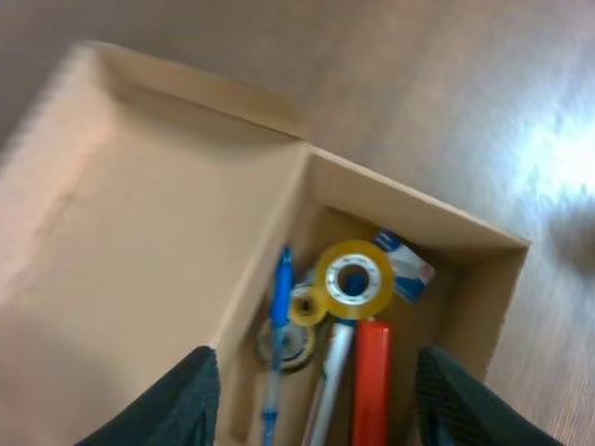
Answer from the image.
<question>How far ahead of the fingertips, in the direction they point, is the box at 160,179?
[A] 96 mm
[B] 152 mm</question>
<answer>B</answer>
<question>How far into the scene is the blue pen at 284,278, counting from the camera?
[A] 281 mm
[B] 437 mm</question>
<answer>A</answer>
<question>How far laterally do the gripper fingers have to travel to be aligned with the box at 160,179?
[A] right by 94 mm
[B] left by 94 mm</question>
<answer>B</answer>
<question>How far are the pincers' tips from the tape roll at 352,258?
[A] 112 mm
[B] 67 mm
[C] 187 mm
[D] 313 mm</question>
<answer>C</answer>
